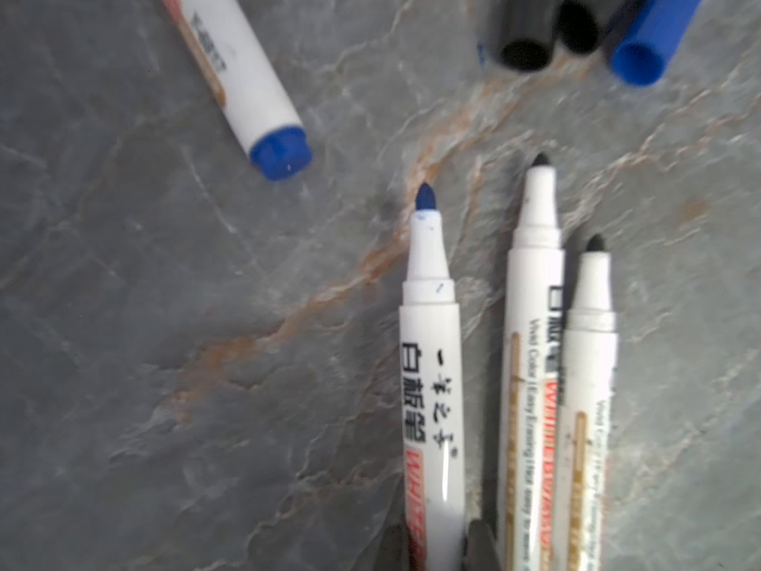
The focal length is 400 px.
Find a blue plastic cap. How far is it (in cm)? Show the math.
Pixel: (649, 45)
Endpoints: (640, 11), (681, 37)
Size in the image = √((681 - 640)² + (37 - 11)²) = 49 px
True size ≈ 1.2 cm
Distance = focal length · true size / size in the image = 400 · 1.2 / 49 = 9.8 cm
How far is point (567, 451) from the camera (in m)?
0.104
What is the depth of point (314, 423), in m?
0.102
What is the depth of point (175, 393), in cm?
9.7
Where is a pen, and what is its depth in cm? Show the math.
Pixel: (429, 308)
Endpoints: (403, 434), (463, 432)
Size in the image = √((463 - 403)² + (434 - 432)²) = 60 px
True size ≈ 1.3 cm
Distance = focal length · true size / size in the image = 400 · 1.3 / 60 = 8.7 cm
